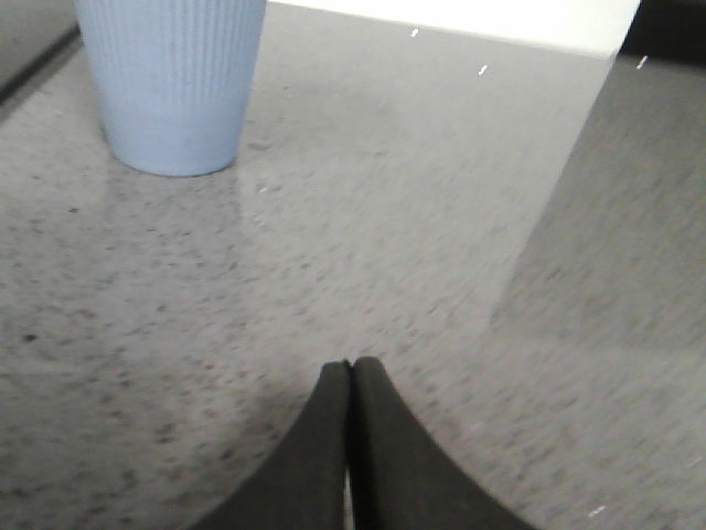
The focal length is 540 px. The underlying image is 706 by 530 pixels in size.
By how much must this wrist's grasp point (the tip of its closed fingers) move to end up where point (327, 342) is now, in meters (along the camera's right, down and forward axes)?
(-0.010, -0.003, 0.057)

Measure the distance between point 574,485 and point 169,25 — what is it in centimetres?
19.4

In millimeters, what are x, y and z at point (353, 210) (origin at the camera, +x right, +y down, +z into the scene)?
(-2, -19, 242)

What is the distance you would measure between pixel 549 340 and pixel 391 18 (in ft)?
1.34

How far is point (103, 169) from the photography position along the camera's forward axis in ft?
0.75

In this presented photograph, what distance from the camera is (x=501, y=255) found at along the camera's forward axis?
23.4cm

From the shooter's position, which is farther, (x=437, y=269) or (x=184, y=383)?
(x=437, y=269)

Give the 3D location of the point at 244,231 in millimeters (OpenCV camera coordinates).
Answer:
(-44, -9, 213)

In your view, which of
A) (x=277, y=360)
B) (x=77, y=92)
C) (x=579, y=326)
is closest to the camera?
(x=277, y=360)

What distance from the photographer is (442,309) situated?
0.650 feet

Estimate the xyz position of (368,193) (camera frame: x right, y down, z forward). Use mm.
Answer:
(6, -28, 256)

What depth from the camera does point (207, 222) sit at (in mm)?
213

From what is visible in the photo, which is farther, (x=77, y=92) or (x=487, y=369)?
(x=77, y=92)

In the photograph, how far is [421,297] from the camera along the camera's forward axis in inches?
7.91

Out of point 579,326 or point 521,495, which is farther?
point 579,326

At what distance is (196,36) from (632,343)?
0.20m

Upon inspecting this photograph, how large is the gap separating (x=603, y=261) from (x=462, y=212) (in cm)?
6.6

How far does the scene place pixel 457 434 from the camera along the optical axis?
6.13 inches

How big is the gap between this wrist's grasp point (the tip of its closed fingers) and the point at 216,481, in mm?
44

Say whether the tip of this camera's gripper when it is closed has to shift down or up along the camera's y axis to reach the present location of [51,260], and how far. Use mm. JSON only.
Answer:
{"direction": "up", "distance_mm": 30}

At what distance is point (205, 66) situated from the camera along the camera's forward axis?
8.10 inches

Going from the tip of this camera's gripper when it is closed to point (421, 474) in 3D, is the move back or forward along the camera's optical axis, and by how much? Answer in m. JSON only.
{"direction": "back", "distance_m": 0.045}

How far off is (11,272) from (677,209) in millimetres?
313

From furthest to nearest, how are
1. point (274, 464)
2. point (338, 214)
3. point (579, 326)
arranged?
point (338, 214), point (579, 326), point (274, 464)

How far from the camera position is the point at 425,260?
0.22 meters

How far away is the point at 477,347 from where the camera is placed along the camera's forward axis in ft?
0.61
